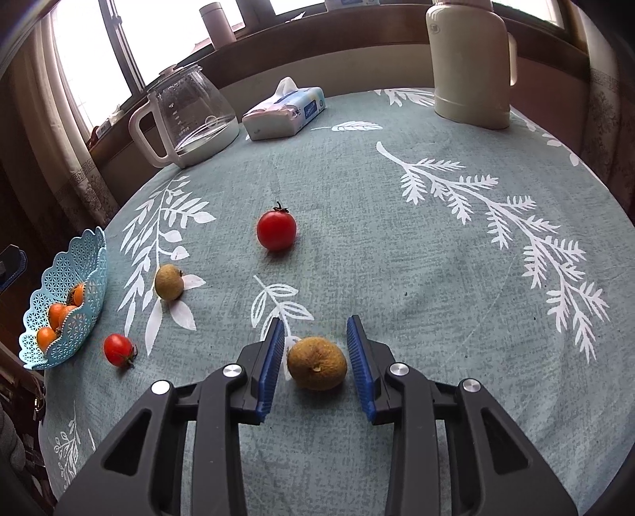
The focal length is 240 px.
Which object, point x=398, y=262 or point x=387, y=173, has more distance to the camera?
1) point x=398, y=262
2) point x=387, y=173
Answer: 2
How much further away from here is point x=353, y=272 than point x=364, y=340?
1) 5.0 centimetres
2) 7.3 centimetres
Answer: 1
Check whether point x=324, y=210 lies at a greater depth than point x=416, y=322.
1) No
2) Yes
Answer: 2
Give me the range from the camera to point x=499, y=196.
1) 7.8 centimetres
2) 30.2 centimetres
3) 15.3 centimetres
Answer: 3
